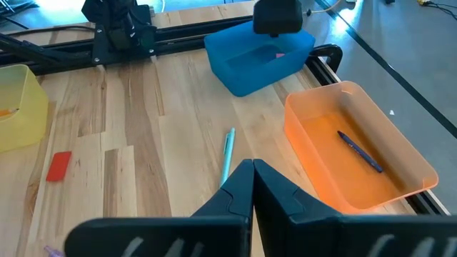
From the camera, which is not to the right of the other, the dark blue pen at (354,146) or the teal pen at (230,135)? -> the teal pen
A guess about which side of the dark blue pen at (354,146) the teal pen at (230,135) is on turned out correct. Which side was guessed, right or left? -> left
